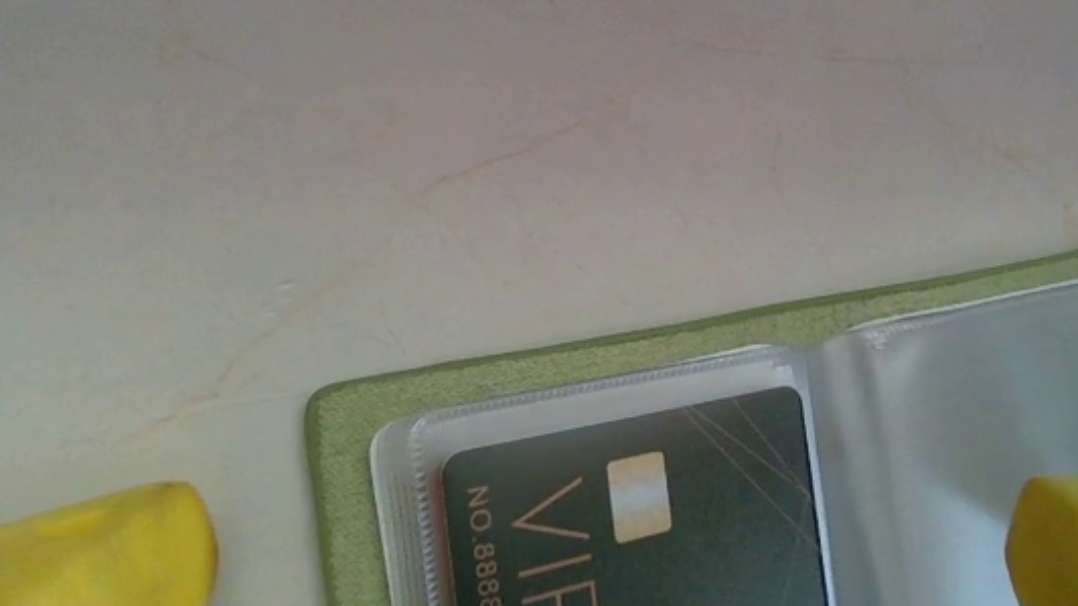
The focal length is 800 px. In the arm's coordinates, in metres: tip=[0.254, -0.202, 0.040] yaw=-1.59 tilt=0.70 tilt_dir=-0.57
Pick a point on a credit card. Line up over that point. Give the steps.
Credit card: at (637, 562)
Where the gripper would land: (565, 499)
Error right in the image: about 0.011 m
Error up in the image: about -0.010 m
Image right, in the arm's axes = (cos(yaw), sin(yaw)) = (cos(-1.59), sin(-1.59)) = (-0.019, -1.000)
Image up, in the arm's axes = (-sin(yaw), cos(yaw)) = (1.000, -0.019)
Move = error right * image right + error up * image up = 0.011 * (-0.019, -1.000) + (-0.010) * (1.000, -0.019) = (-0.010, -0.011) m
New position = tip + move = (0.254, -0.202) + (-0.010, -0.011) = (0.244, -0.213) m
Length of the move = sqrt((-0.010)^2 + (-0.011)^2) = 0.015 m
Already lined up (within 0.02 m)? 0.015 < 0.02, so yes
